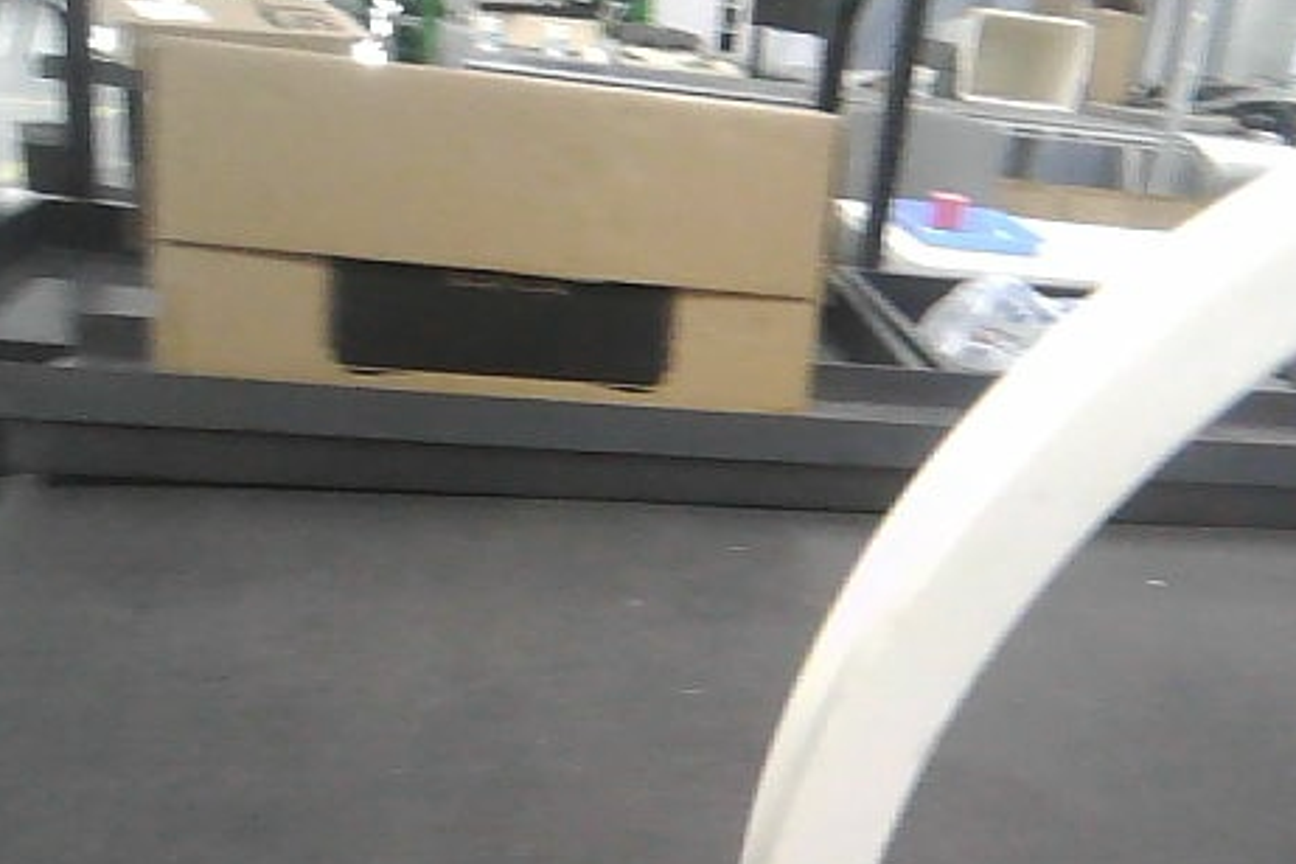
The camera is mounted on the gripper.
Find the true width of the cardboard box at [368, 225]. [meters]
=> approx. 0.213 meters
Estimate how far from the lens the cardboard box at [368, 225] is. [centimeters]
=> approx. 92.8 centimeters
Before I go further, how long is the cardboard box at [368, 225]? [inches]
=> approx. 17.6 inches
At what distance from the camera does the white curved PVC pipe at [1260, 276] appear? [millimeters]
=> approx. 87 millimeters
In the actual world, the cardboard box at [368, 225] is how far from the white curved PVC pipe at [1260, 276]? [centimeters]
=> approx. 91.6 centimeters
